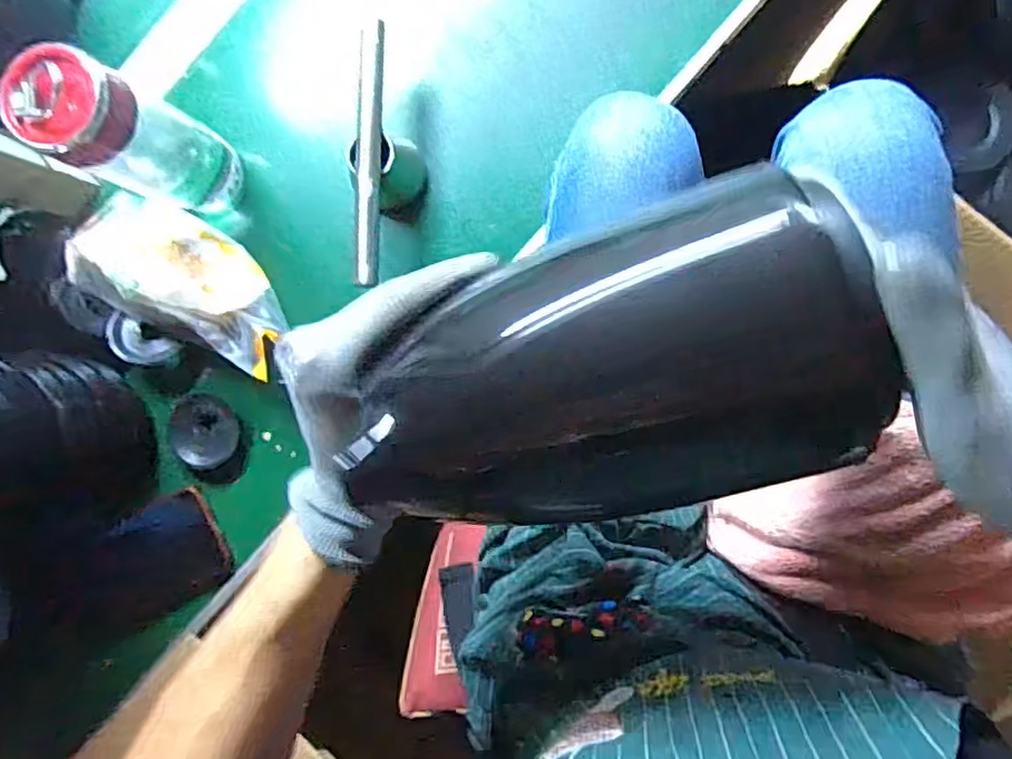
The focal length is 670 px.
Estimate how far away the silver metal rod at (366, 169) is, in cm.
50.2
